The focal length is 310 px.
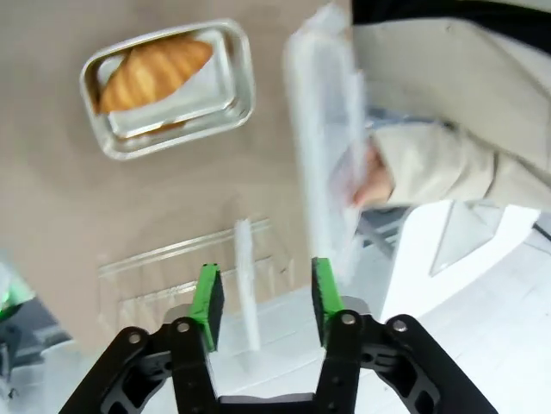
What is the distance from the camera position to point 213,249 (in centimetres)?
51.8

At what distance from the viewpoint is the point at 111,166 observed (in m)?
0.377

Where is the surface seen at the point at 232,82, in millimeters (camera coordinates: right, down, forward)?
(-56, -171, 382)

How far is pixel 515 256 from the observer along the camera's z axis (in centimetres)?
189.0

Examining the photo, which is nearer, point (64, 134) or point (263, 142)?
point (64, 134)

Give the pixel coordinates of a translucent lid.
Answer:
(322,129)

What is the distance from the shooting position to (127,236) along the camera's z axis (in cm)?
44.2

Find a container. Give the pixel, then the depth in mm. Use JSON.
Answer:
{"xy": [232, 94], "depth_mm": 392}

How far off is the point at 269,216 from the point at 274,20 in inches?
12.12

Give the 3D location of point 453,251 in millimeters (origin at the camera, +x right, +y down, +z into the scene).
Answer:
(584, 122, 913)

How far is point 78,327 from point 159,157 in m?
0.374

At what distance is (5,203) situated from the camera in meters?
0.326

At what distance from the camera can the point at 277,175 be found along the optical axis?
1.612 feet

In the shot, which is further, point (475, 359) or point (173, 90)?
point (475, 359)

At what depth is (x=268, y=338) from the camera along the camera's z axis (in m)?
1.633

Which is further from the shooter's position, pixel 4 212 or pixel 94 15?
pixel 4 212

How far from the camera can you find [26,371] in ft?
4.548

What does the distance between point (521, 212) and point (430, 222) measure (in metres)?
0.740

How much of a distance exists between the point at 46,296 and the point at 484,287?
2.260 metres
